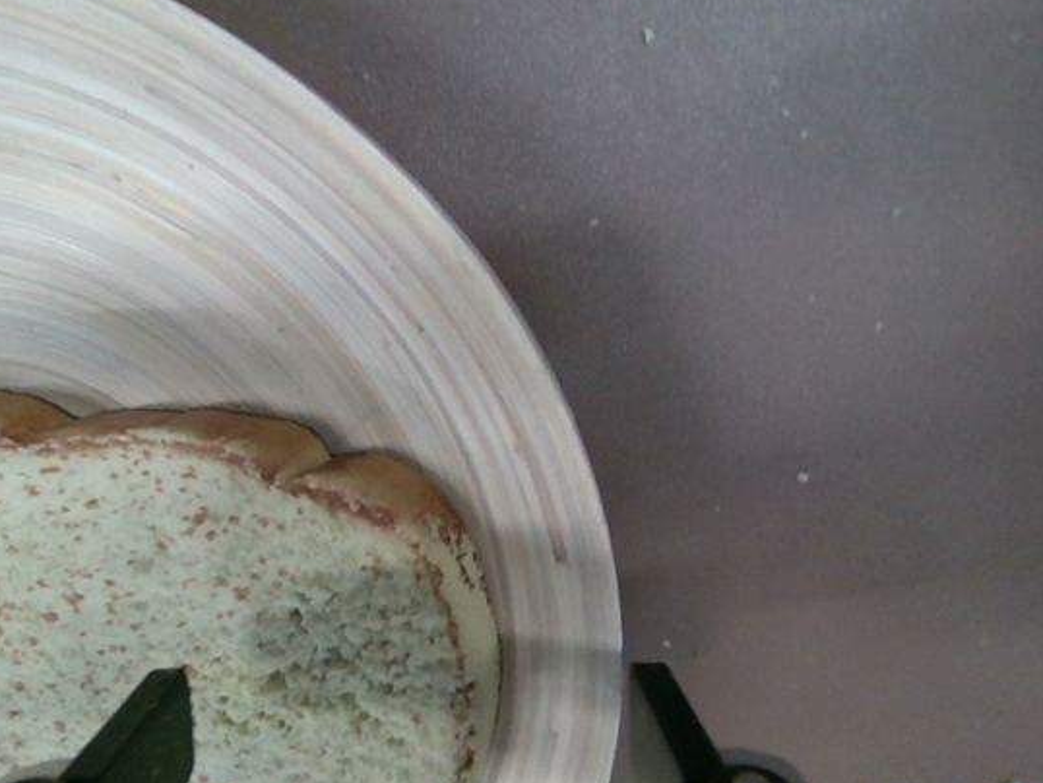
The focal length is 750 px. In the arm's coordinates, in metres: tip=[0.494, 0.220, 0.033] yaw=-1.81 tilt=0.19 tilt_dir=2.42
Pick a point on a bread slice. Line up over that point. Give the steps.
Bread slice: pixel (70, 557)
Where the gripper would land: (411, 679)
Error right in the picture ≈ -0.074 m
Error up in the picture ≈ 0.027 m
Picture right, in the arm's axes = (cos(yaw), sin(yaw)) = (cos(-1.81), sin(-1.81)) = (-0.237, -0.972)
Picture up, in the arm's axes = (-sin(yaw), cos(yaw)) = (0.972, -0.237)
Move = error right · picture right + error up · picture up = -0.074 · (-0.237, -0.972) + 0.027 · (0.972, -0.237) = (0.044, 0.066) m
New position = tip + move = (0.494, 0.220) + (0.044, 0.066) = (0.538, 0.286) m
Distance to move = √(0.044² + 0.066²) = 0.079 m
Lined up before moving (within 0.02 m)? 0.079 ≥ 0.02, so no
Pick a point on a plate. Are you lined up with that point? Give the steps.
Plate: pixel (99, 210)
Where the gripper would land: (411, 679)
Error right in the picture ≈ -0.064 m
Error up in the picture ≈ 0.100 m
Picture right, in the arm's axes = (cos(yaw), sin(yaw)) = (cos(-1.81), sin(-1.81)) = (-0.237, -0.972)
Picture up, in the arm's axes = (-sin(yaw), cos(yaw)) = (0.972, -0.237)
Move = error right · picture right + error up · picture up = -0.064 · (-0.237, -0.972) + 0.100 · (0.972, -0.237) = (0.112, 0.039) m
New position = tip + move = (0.494, 0.220) + (0.112, 0.039) = (0.606, 0.259) m
Distance to move = √(0.112² + 0.039²) = 0.119 m
Lined up (within 0.02 m)? 0.119 ≥ 0.02, so no
